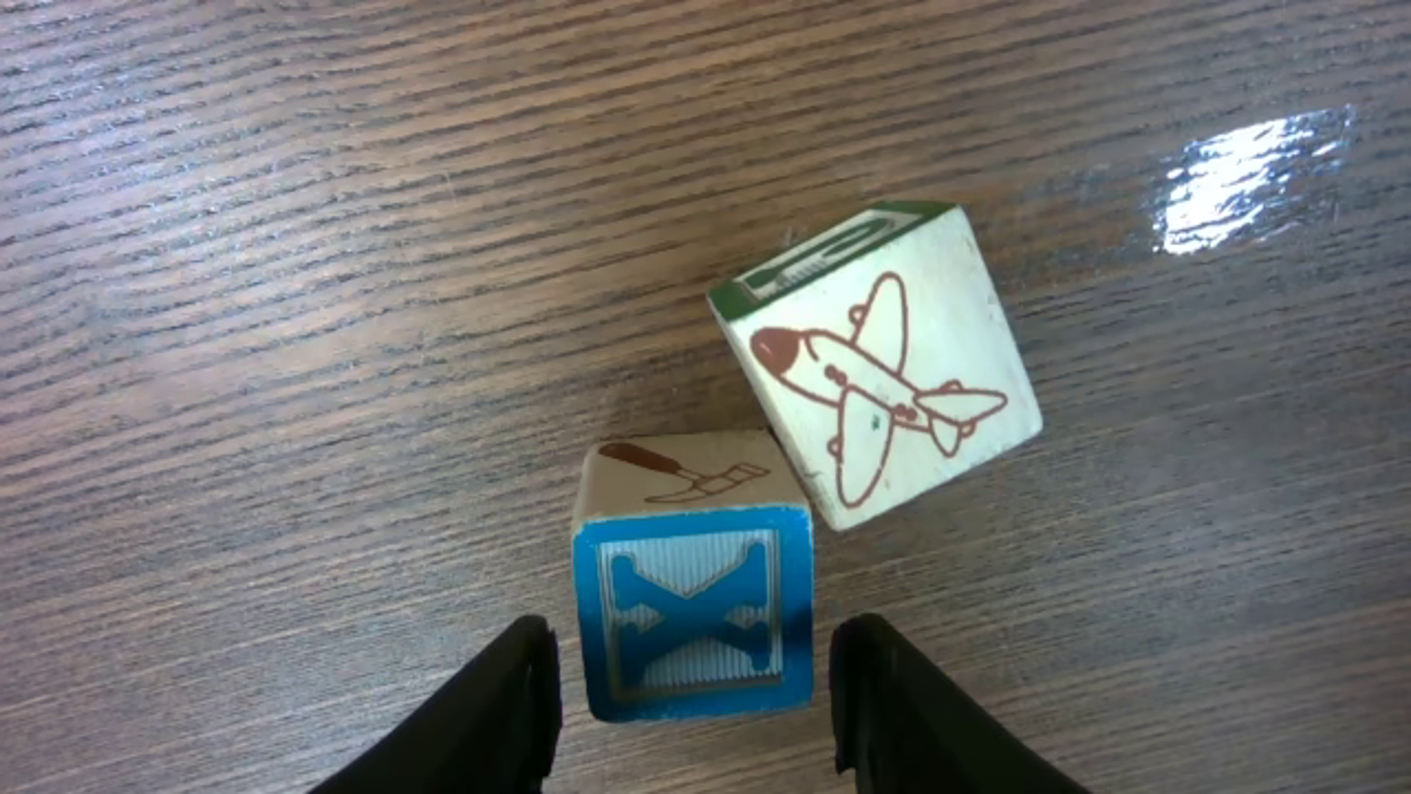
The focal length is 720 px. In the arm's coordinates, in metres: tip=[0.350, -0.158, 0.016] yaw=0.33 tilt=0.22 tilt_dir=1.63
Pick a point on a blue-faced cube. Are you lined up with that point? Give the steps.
Blue-faced cube: at (693, 526)
Spot straight below the gripper: (702, 652)
Gap right in the picture ≈ -0.001 m
Gap up in the picture ≈ 0.019 m
Picture right, in the arm's axes = (cos(yaw), sin(yaw)) = (cos(0.33), sin(0.33)) = (0.946, 0.324)
Picture up, in the arm's axes = (-sin(yaw), cos(yaw)) = (-0.324, 0.946)
Move = gap right × picture right + gap up × picture up = -0.001 × (0.946, 0.324) + 0.019 × (-0.324, 0.946) = (-0.007, 0.018) m
Goal = tip + move = (0.350, -0.158) + (-0.007, 0.018) = (0.343, -0.140) m
Distance to move = √((-0.007)² + 0.018²) = 0.019 m
Lined up (within 0.02 m)? 0.019 < 0.02, so yes
